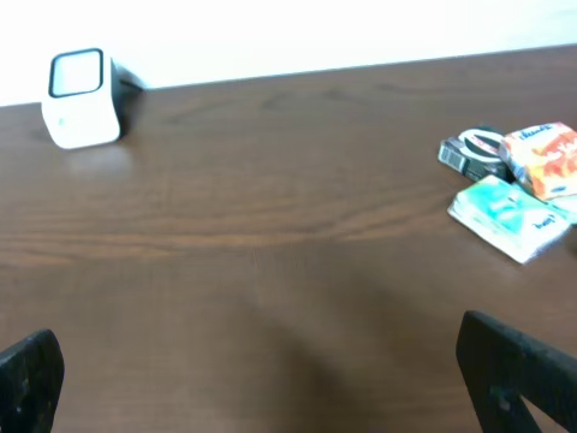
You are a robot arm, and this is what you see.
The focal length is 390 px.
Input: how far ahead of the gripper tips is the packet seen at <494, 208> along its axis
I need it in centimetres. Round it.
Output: Along the gripper's pointing direction, the packet seen at <494, 208> lies ahead of the fingertips by 22 centimetres.
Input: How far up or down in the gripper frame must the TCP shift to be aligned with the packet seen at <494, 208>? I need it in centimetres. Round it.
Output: The TCP, moving up or down in gripper coordinates to center on the packet seen at <494, 208>, needs to go 6 centimetres down.
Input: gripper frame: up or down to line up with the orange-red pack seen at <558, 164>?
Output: In the tool frame, the vertical direction toward the orange-red pack seen at <558, 164> is down.
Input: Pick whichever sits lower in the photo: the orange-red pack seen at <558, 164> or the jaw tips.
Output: In the photo, the jaw tips appear lower than the orange-red pack seen at <558, 164>.
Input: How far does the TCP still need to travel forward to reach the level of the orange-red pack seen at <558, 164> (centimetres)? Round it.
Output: The forward offset of the orange-red pack seen at <558, 164> from the gripper's fingertips along the gripper's axis is 24 centimetres.
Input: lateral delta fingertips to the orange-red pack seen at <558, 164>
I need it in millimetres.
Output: The off-center distance of the orange-red pack seen at <558, 164> from the gripper centerline is 257 millimetres right.
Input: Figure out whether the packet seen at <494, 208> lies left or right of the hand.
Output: Measured against the claw, the packet seen at <494, 208> lies right.
